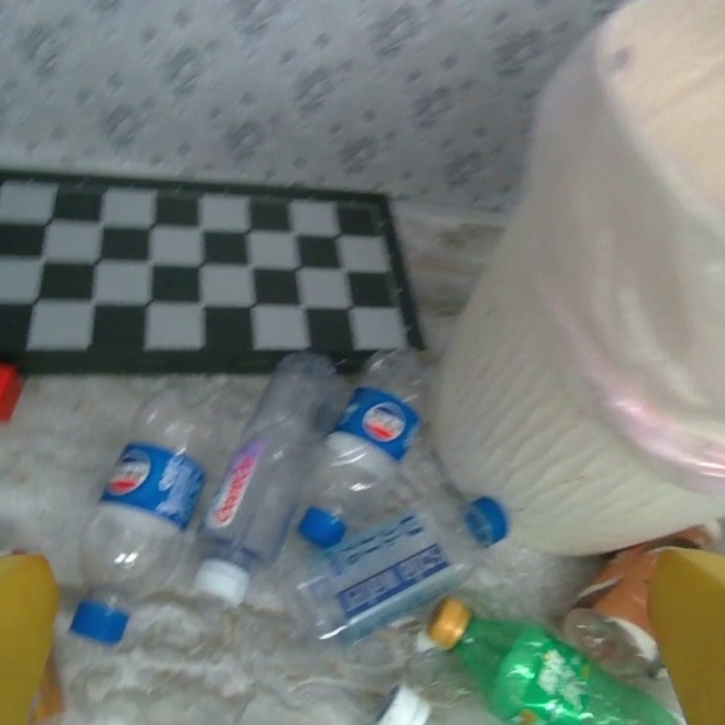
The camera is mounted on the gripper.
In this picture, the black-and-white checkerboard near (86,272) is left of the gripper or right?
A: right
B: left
B
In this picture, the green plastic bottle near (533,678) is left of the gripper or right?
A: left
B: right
B
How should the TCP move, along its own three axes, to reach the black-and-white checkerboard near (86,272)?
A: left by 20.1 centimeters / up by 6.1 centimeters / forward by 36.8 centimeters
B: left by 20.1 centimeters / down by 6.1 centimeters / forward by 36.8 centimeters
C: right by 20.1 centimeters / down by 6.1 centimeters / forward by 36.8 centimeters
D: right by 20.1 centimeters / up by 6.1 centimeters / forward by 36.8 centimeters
B
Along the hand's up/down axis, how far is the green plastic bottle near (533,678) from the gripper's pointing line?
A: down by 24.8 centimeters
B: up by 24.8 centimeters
A
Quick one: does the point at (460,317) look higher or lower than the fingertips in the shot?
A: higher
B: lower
A
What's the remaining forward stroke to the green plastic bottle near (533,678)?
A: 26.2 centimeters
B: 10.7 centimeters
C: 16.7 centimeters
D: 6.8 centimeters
C
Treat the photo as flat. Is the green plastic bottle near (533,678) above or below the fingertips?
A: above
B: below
B
